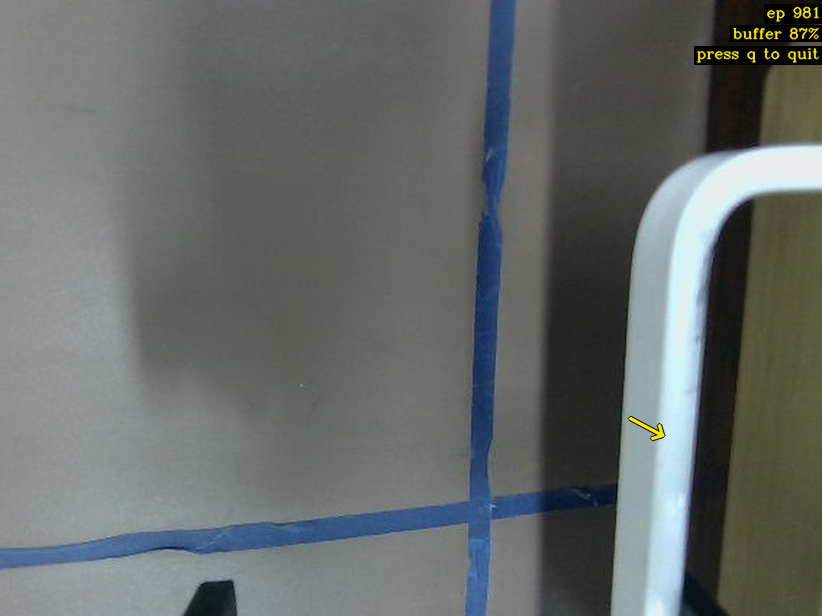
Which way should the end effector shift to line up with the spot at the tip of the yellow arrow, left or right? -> right
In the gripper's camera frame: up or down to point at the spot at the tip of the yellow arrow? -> up
